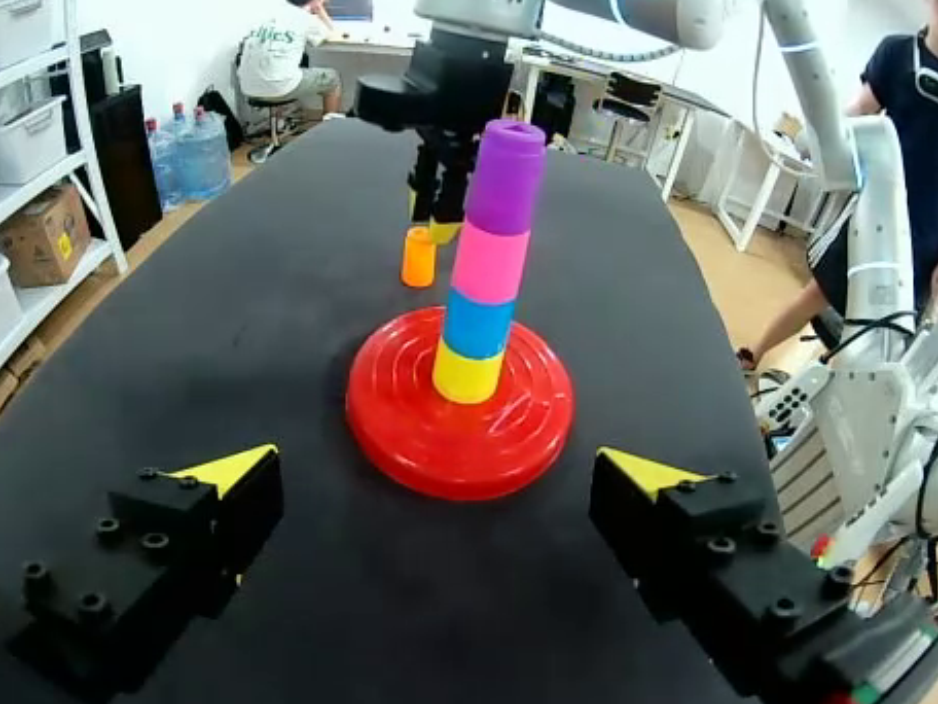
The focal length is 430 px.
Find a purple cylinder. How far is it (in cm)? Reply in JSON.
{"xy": [509, 163], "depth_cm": 20.2}
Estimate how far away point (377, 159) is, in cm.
69.7
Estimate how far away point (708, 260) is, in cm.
190.5
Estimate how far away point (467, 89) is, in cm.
30.1
